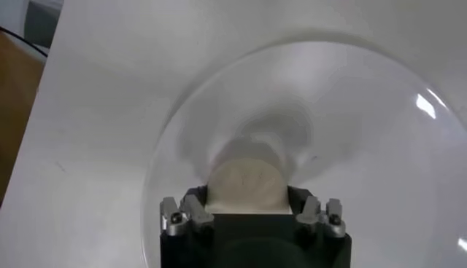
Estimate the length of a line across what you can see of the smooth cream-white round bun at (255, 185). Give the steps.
Physical span: about 7.3 cm
Edge pixels: (207, 185), (286, 186)
Apparent span = sqrt((286 - 207)^2 + (186 - 185)^2) = 79 px
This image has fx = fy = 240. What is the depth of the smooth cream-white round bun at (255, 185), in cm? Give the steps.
Depth = focal length * physical span / apparent span = 240 * 7.3 / 79 = 22.2 cm
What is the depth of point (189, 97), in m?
0.24
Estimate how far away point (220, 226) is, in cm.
15.2
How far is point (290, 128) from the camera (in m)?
0.23
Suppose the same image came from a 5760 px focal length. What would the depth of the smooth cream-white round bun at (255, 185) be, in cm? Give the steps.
Depth = focal length * physical span / apparent span = 5760 * 7.3 / 79 = 532.3 cm
